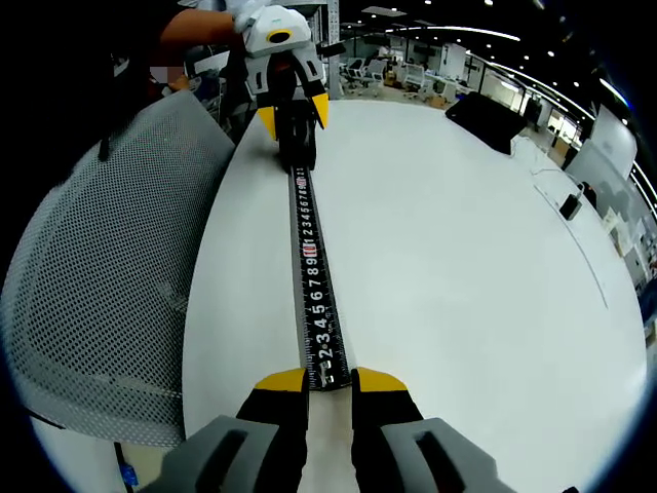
1. Compute the depth of pixel column 256, row 216 in camera coordinates.
A) 35.1 cm
B) 21.2 cm
C) 58.3 cm
B
2. Compute the depth of pixel column 392, row 373 in camera coordinates.
A) 3.3 cm
B) 12.7 cm
C) 6.5 cm
D) 24.6 cm
B
3. Compute the depth of pixel column 433, row 100 in camera coordinates.
A) 172.1 cm
B) 107.0 cm
C) 445.0 cm
D) 276.7 cm
D
4. Compute the depth of pixel column 362, row 223 in camera coordinates.
A) 10.7 cm
B) 20.3 cm
B
5. Compute the depth of pixel column 275, row 158 in camera coordinates.
A) 28.3 cm
B) 52.9 cm
A
